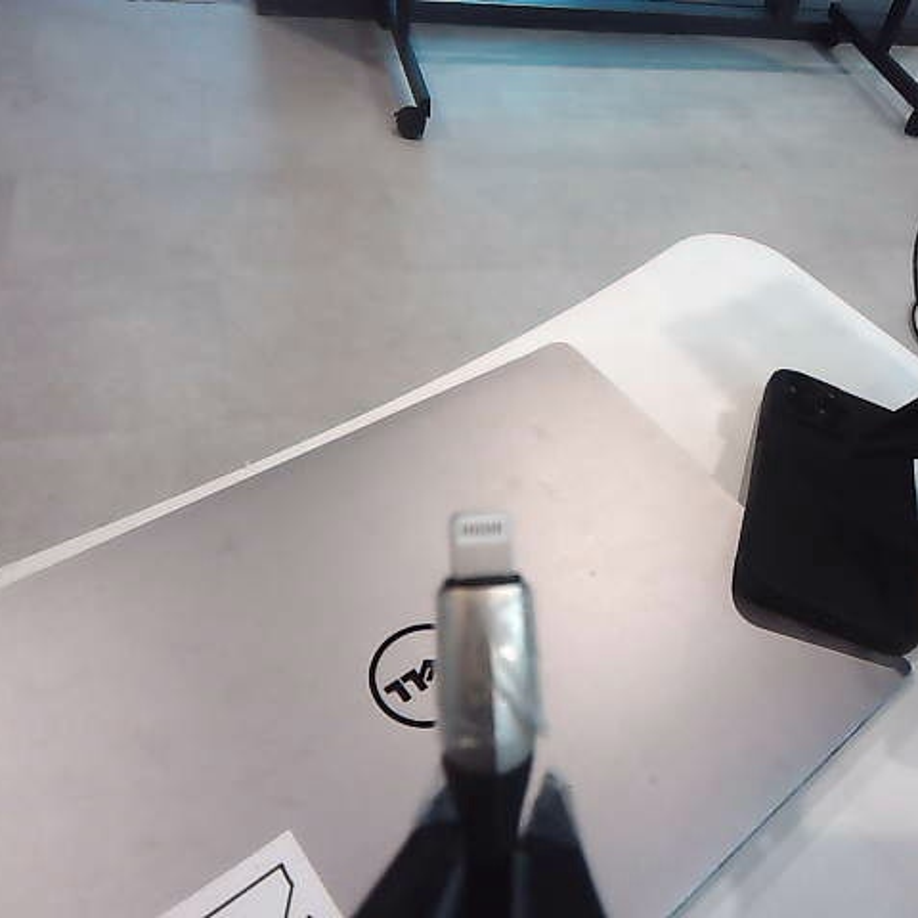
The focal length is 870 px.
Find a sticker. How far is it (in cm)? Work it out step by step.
Location: (404, 660)
Endpoints: (402, 630), (402, 723)
Size in the image = 723 - 630 = 93 px
Physical size: about 3.5 cm
Depth = focal length * physical size / size in the image = 870 * 3.5 / 93 = 32.7 cm
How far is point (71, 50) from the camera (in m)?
1.821
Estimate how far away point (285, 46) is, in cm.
198.4
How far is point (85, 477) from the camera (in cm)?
116.6
